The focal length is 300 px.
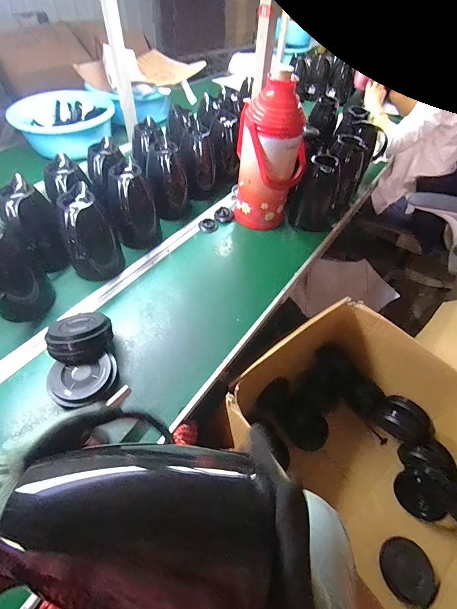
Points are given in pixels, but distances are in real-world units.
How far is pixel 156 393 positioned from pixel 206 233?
498 millimetres

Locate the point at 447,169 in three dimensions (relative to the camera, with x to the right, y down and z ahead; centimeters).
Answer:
(85.5, -52.7, 117.8)

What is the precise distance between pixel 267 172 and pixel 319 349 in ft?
1.688

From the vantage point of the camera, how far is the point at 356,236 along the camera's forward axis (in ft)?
4.735

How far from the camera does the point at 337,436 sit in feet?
2.846

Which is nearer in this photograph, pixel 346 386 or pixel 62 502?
pixel 62 502

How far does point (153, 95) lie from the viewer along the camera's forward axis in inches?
44.09

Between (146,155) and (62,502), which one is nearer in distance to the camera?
(62,502)

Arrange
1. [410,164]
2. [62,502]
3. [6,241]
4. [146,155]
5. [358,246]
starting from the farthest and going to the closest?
[358,246]
[410,164]
[146,155]
[6,241]
[62,502]

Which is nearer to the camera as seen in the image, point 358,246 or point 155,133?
point 155,133

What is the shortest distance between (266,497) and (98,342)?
1.479 ft

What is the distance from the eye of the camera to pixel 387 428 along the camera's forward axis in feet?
2.765

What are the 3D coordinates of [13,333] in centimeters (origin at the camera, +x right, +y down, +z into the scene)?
(-48.3, 6.5, 67.7)

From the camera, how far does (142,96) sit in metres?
1.103

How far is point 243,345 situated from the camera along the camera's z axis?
67.1 cm

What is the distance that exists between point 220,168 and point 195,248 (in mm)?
333

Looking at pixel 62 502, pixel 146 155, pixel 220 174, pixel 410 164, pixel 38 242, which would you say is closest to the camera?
pixel 62 502

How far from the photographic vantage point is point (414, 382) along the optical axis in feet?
2.619

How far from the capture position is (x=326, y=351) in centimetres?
88.7

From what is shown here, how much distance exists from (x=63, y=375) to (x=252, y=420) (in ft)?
1.748

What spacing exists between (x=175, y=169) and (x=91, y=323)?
50.1 centimetres

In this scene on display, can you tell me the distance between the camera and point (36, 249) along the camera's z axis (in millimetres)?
695

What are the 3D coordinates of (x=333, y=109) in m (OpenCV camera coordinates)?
(0.386, -0.719, 1.111)
